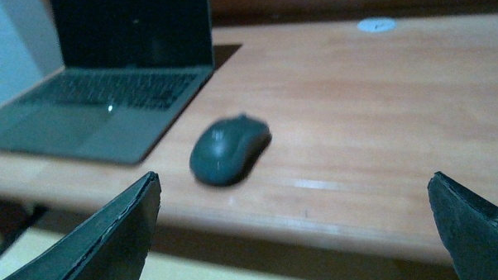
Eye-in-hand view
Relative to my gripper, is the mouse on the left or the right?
Left
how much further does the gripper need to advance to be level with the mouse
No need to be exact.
About 16 centimetres
